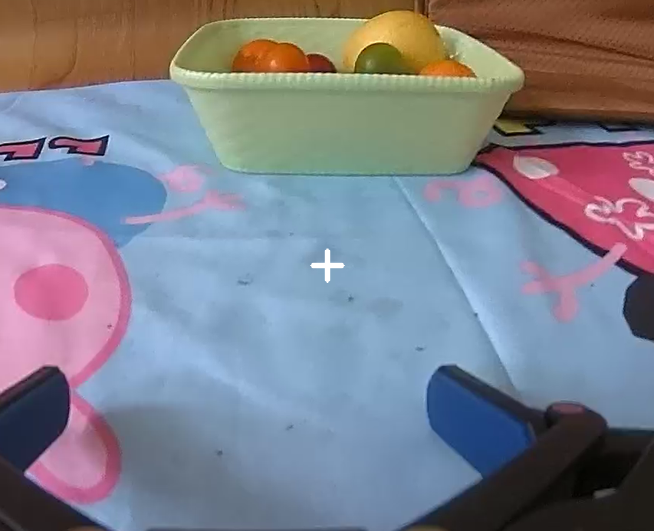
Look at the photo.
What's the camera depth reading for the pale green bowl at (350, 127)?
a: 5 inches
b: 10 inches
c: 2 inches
b
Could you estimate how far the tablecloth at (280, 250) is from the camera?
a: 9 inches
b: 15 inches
a
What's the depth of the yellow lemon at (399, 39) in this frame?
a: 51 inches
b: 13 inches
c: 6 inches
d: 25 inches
b
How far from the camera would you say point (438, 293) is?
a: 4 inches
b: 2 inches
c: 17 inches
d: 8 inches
d
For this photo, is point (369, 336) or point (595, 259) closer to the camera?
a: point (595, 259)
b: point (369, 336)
b
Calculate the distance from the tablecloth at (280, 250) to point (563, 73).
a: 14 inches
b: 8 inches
a
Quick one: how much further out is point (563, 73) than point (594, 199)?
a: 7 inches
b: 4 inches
a
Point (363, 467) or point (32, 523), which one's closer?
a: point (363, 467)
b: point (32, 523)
b
